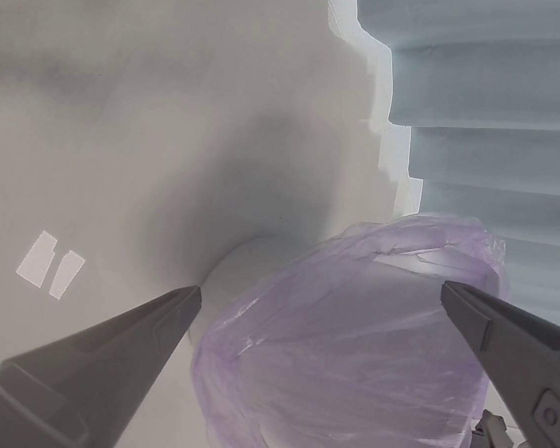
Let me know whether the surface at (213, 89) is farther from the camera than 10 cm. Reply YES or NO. YES
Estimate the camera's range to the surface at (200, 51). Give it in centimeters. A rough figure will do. approximately 19 cm
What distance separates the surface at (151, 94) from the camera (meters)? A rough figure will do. approximately 0.18 m
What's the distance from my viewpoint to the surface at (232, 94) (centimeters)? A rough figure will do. approximately 23 cm
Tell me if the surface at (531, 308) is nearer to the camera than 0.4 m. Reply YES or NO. NO
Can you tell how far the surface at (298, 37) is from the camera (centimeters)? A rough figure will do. approximately 26 cm
